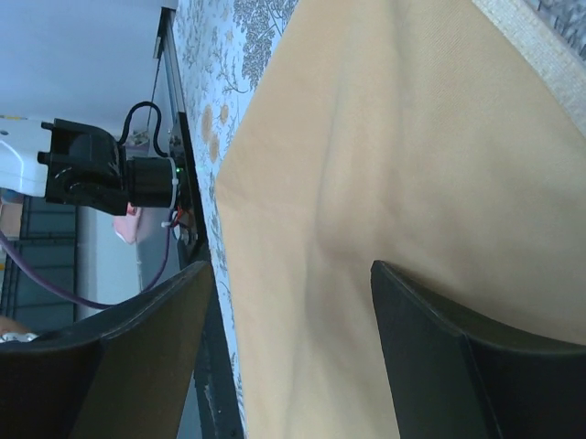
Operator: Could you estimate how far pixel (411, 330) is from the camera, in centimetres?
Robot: about 9.9 cm
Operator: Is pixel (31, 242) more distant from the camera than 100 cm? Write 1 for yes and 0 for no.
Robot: 1
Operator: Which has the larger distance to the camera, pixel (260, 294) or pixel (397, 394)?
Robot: pixel (260, 294)
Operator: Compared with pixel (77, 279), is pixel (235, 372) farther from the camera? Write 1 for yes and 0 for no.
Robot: 0
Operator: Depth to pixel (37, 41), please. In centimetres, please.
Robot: about 55.3 cm
